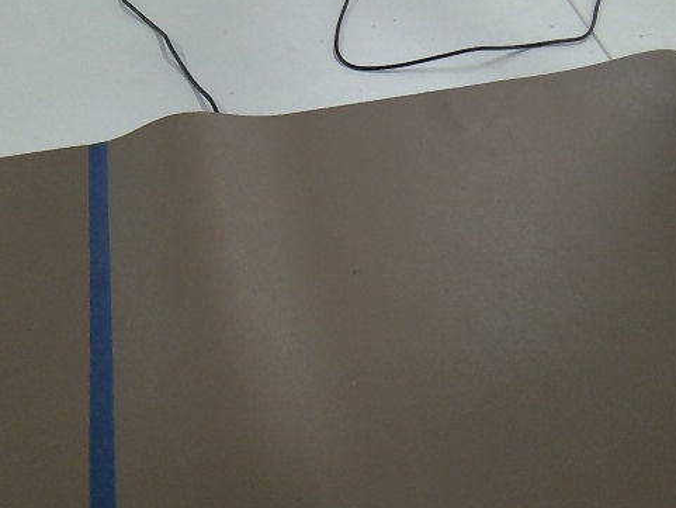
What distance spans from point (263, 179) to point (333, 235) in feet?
0.176

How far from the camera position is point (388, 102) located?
1.269ft

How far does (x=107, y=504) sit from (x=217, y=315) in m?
0.091

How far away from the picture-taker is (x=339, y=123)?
37.7 cm

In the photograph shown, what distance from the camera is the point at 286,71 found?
0.569 m

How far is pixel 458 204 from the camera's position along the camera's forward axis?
1.112 feet

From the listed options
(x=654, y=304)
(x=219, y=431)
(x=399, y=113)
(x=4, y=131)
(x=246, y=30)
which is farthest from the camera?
(x=246, y=30)

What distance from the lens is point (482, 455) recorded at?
0.853ft

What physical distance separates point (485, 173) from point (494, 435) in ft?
0.482

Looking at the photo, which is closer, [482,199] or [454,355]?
[454,355]

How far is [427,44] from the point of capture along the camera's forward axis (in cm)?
59.1

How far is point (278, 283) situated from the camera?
0.311m

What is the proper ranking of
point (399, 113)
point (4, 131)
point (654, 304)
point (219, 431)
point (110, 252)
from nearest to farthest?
point (219, 431)
point (654, 304)
point (110, 252)
point (399, 113)
point (4, 131)

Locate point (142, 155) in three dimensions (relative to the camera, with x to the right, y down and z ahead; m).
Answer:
(-0.107, -0.054, 0.362)

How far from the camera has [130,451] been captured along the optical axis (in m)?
0.263

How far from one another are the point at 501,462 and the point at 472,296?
7.9 cm

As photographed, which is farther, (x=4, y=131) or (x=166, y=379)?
(x=4, y=131)

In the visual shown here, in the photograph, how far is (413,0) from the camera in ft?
2.074

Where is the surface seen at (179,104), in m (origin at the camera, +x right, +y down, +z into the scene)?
(-0.130, -0.122, 0.544)

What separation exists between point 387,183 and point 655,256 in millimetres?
138

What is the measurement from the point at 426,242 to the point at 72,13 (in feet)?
1.540

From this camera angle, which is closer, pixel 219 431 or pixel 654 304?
pixel 219 431

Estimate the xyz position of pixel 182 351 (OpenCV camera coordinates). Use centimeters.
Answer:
(-6.9, 4.3, 29.0)
